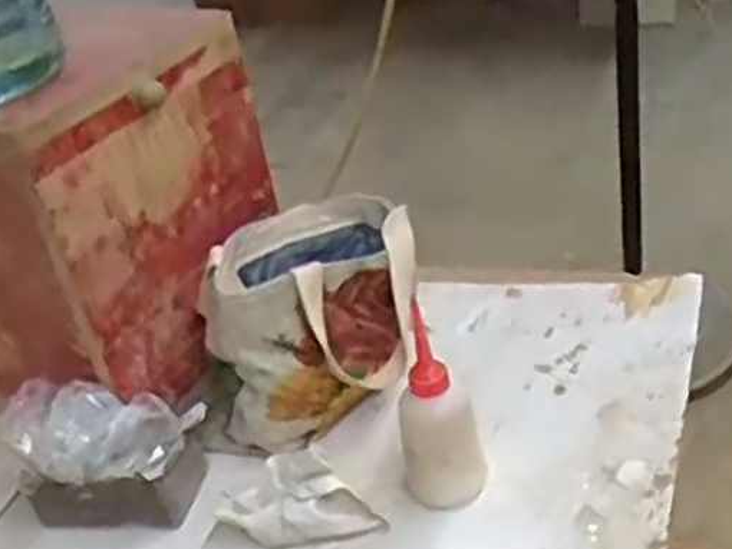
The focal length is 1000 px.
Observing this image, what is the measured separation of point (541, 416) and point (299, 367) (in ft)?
0.69

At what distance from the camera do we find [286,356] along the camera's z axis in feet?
2.68

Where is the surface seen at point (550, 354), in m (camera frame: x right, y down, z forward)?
(0.168, 0.073, 0.897)

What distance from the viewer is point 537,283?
3.288 feet

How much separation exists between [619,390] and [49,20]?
542 millimetres

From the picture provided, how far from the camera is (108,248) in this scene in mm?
799

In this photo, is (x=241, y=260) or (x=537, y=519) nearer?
(x=537, y=519)

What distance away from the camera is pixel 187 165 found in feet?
2.86

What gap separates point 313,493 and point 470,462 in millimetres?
124

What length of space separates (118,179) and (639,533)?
0.48m

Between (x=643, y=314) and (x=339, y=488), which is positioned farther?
(x=643, y=314)

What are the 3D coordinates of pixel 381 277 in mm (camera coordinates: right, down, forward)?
(13, 3, 832)

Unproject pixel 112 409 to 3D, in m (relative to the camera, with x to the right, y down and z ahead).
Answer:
(-0.200, 0.108, 0.826)

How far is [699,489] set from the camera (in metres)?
1.77

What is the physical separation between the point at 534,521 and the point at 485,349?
200 mm

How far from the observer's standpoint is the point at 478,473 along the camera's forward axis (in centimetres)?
74.0

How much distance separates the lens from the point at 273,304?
79.8 cm

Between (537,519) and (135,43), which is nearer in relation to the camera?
(537,519)

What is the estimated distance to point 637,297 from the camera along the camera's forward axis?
36.51 inches

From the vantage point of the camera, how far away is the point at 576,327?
0.93m

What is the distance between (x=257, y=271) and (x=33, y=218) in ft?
0.66
